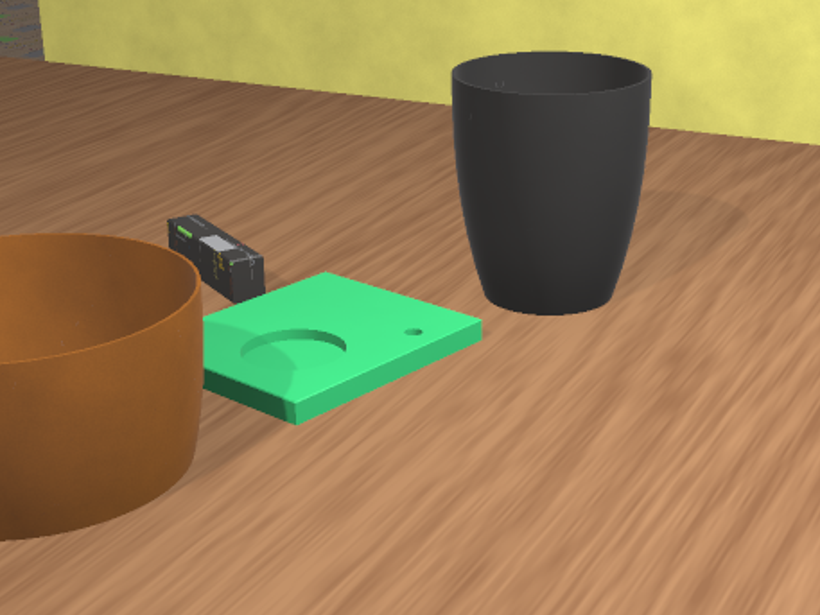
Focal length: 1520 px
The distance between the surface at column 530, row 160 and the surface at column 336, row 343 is 113 millimetres.
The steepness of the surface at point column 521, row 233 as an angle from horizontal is 80°.
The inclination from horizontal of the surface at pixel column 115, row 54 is 90°.
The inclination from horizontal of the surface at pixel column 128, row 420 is 85°.
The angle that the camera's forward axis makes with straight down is 69°.
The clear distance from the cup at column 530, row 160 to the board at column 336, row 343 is 31 millimetres.
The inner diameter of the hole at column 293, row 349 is 44 millimetres.
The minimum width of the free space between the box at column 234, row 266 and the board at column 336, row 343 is 15 millimetres.
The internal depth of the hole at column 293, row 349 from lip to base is 5 millimetres.
